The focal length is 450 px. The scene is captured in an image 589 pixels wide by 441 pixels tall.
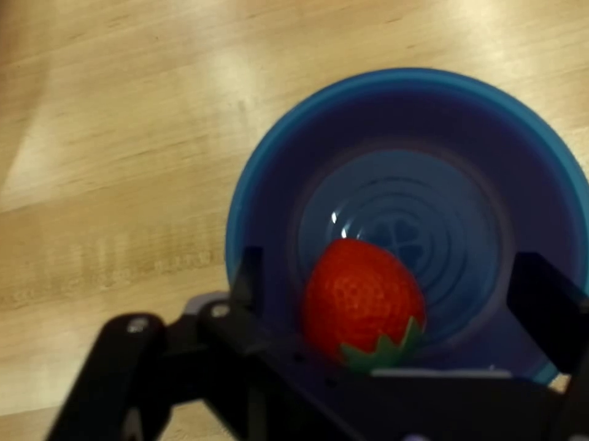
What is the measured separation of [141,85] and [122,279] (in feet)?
0.333

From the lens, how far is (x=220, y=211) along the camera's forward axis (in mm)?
224

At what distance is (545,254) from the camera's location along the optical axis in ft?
0.480

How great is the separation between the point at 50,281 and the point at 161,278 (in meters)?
0.062

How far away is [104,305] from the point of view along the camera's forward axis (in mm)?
231

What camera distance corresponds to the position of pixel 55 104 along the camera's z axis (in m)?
0.246

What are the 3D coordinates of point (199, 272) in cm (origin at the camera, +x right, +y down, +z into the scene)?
(-4.7, 2.6, 22.3)

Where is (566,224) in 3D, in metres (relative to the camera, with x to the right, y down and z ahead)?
(0.084, 0.001, 0.136)

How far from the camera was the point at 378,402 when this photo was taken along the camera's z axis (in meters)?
0.075

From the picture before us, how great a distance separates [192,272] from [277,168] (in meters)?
0.088

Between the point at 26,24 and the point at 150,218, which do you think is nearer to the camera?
the point at 150,218

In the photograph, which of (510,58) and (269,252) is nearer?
(269,252)

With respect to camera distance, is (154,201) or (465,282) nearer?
(465,282)

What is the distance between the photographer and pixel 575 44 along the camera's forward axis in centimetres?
19.9

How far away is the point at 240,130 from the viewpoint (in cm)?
22.5

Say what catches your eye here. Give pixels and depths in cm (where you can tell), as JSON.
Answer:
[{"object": "blue bowl", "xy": [433, 116]}, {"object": "red strawberry", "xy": [364, 296], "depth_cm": 15.0}]

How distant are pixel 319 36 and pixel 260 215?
0.109 metres

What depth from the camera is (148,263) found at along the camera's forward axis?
22.9cm
